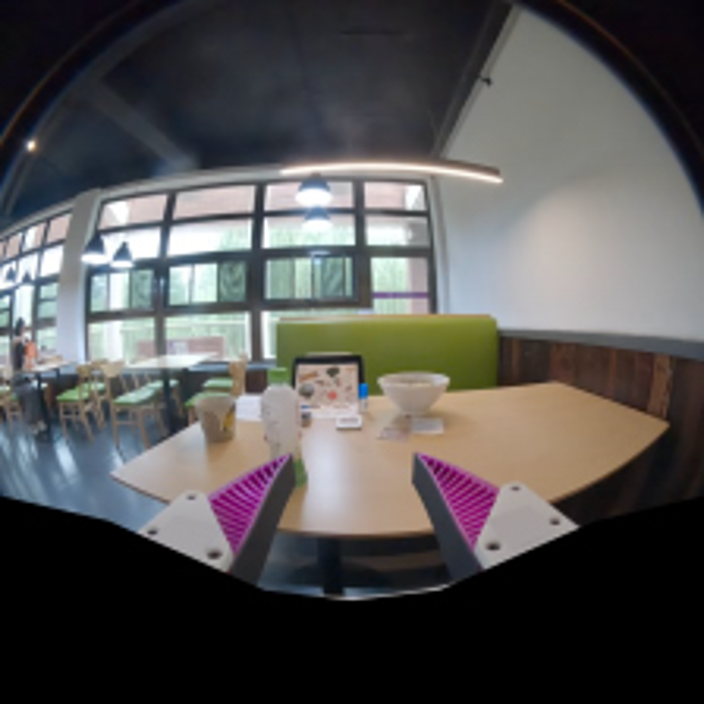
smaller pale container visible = 1
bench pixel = (388, 344)
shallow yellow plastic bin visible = 0
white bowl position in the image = (413, 394)
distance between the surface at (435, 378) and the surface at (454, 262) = 8 feet
